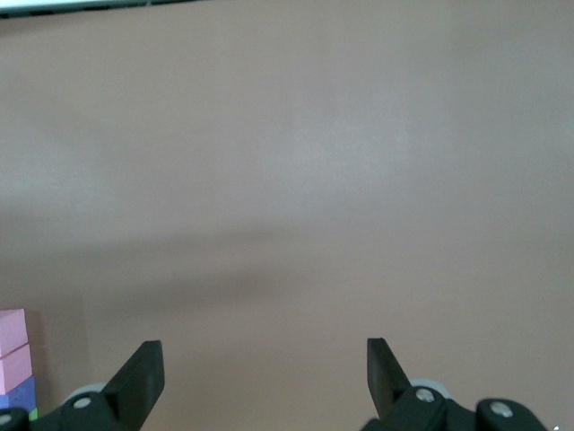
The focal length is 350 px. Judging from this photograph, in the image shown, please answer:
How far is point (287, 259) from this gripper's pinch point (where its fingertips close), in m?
0.46

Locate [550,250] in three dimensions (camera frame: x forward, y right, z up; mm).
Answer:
(616, 468, -59)

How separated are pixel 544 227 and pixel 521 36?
33.1cm

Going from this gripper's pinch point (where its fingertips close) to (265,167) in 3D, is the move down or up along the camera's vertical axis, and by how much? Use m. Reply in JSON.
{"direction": "up", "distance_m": 0.145}

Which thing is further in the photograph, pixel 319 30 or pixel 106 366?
pixel 106 366

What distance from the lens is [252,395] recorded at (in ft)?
2.11

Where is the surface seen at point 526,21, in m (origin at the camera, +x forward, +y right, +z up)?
(0.579, 0.400, 0.328)

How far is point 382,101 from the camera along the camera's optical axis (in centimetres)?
59.2

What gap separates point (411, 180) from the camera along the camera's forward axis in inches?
23.81

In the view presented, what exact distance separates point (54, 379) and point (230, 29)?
27.88 inches

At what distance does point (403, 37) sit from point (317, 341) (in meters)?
0.55

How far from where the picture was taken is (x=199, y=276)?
2.040ft

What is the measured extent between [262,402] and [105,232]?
42.4 cm

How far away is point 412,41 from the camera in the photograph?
1.913ft

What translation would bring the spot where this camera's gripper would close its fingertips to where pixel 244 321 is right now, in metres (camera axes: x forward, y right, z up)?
(0.466, -0.071, -0.129)

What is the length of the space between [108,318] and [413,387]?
650mm

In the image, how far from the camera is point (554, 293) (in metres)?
0.62

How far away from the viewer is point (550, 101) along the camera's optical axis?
59.0 centimetres

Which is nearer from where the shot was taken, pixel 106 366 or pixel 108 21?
pixel 108 21

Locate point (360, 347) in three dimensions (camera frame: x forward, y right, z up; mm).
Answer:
(634, 131, -238)

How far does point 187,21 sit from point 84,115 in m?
0.24

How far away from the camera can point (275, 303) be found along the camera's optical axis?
2.056ft

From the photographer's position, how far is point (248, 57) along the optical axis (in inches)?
23.06

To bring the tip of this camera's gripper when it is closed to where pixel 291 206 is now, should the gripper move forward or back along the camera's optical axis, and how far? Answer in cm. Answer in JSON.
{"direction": "forward", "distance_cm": 44.6}
